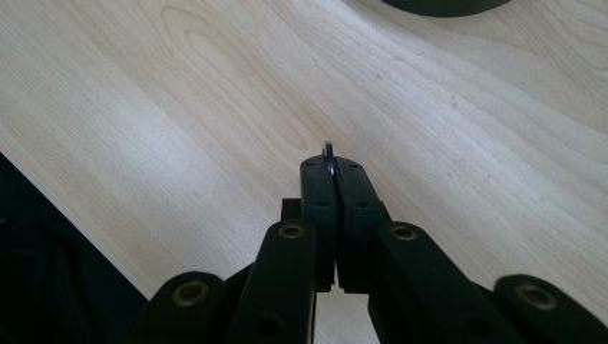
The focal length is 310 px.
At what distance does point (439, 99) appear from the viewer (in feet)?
0.602

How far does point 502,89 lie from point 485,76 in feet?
0.041

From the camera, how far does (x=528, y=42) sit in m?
0.181

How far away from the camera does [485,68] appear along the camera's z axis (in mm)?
182

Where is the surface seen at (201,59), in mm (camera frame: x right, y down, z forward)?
(-63, -69, 192)

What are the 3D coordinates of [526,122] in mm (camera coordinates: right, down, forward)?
(130, -29, 180)

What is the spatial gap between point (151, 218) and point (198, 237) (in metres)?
0.032

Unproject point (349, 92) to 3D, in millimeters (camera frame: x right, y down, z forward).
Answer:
(27, -47, 186)

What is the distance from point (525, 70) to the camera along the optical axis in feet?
0.594

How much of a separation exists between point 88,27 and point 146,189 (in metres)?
0.111

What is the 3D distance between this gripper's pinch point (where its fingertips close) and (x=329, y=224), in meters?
0.034

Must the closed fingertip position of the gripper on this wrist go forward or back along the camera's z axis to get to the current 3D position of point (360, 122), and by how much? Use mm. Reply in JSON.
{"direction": "forward", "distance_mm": 73}

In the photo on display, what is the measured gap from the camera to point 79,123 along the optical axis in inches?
7.70

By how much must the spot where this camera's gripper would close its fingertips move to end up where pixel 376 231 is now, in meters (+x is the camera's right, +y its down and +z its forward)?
(0.009, 0.008, -0.036)

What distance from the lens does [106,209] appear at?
19.3cm

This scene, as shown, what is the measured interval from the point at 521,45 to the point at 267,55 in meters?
0.150

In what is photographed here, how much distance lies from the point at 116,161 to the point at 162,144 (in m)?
0.031

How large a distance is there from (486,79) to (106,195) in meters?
0.241

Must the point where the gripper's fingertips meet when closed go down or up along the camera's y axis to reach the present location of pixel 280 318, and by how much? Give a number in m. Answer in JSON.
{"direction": "down", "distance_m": 0.017}

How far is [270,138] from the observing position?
7.42 inches

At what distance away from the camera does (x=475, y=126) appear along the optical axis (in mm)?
182

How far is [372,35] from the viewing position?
18.6 cm
